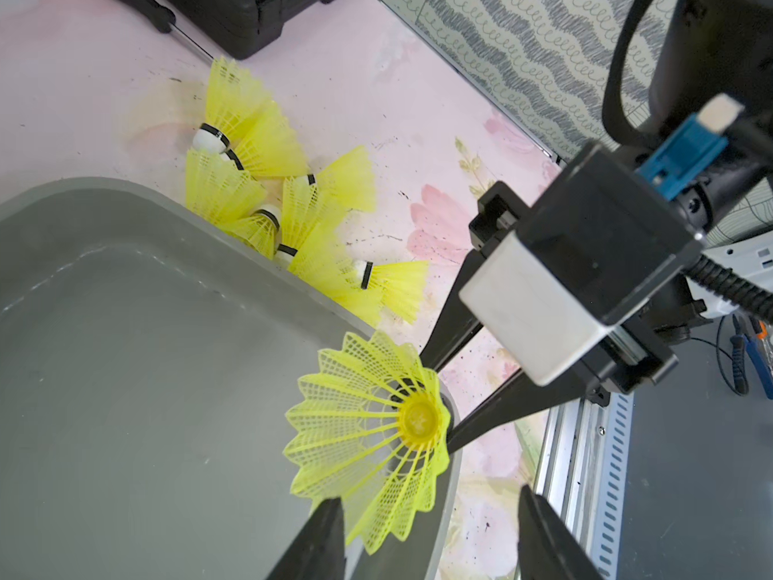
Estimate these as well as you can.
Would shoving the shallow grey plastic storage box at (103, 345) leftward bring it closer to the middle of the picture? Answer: No.
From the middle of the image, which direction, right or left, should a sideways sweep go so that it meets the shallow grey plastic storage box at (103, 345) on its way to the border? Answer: Left.
